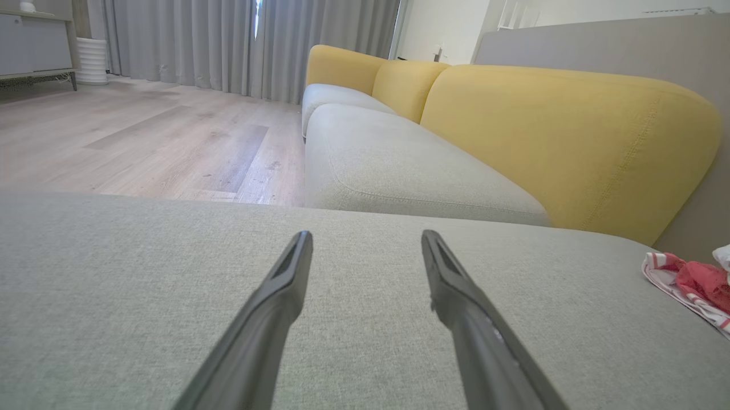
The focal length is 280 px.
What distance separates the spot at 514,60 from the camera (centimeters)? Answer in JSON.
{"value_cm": 134.0}

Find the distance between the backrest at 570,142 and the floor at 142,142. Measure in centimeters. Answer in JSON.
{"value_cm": 179.3}

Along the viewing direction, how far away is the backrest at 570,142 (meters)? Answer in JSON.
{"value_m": 0.692}

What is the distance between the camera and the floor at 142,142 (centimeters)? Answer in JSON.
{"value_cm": 138.0}

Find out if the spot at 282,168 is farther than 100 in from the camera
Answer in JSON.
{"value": false}

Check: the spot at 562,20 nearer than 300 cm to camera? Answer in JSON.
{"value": true}

